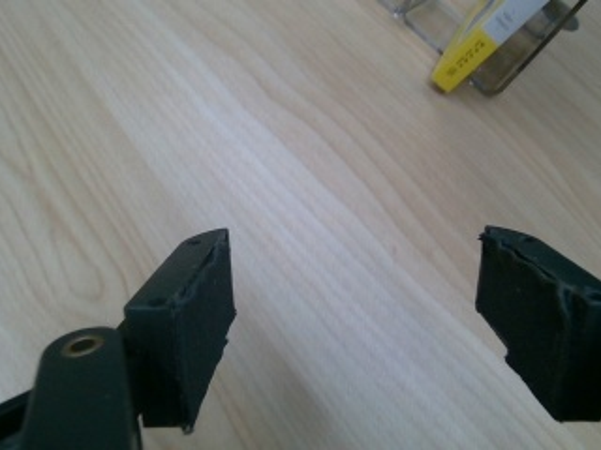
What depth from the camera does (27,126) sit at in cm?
16.2

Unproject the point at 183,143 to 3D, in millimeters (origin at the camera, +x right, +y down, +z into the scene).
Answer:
(-50, -35, 177)

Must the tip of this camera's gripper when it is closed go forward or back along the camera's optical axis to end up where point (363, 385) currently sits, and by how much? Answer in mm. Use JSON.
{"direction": "forward", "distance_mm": 36}

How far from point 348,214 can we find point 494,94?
0.464ft

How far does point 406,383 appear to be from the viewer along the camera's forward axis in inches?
6.00

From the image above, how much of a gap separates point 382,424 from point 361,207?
0.09m

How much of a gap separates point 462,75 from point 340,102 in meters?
0.07

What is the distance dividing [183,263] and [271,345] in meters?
0.08

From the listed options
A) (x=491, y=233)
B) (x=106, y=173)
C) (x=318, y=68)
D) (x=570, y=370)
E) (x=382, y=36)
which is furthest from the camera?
(x=382, y=36)

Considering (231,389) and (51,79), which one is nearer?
(231,389)

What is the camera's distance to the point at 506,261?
8.3cm

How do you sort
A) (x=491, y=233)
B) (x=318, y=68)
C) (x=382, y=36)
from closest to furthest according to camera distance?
(x=491, y=233) → (x=318, y=68) → (x=382, y=36)

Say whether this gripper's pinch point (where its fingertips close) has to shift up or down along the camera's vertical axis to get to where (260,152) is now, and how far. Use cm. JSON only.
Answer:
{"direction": "up", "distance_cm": 3.9}

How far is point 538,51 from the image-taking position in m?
0.21

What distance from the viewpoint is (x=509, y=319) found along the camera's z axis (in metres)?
0.08

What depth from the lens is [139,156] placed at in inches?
6.62

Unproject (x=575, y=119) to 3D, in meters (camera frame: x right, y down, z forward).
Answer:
(0.186, -0.072, 0.265)

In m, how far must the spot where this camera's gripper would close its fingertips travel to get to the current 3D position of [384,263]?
0.07

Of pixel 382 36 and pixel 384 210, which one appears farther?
pixel 382 36

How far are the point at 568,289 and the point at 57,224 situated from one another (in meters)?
0.15

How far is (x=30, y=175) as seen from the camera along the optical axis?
0.503 ft

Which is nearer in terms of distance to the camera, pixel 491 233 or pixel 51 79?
pixel 491 233

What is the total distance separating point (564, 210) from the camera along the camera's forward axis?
0.22 metres

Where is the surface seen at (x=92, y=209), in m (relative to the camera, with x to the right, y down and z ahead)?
(-0.076, -0.006, 0.153)

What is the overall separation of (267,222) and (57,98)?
100 millimetres

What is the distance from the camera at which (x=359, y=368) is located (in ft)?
0.49

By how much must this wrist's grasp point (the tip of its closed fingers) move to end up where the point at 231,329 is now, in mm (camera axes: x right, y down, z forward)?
(-39, 30, 34)
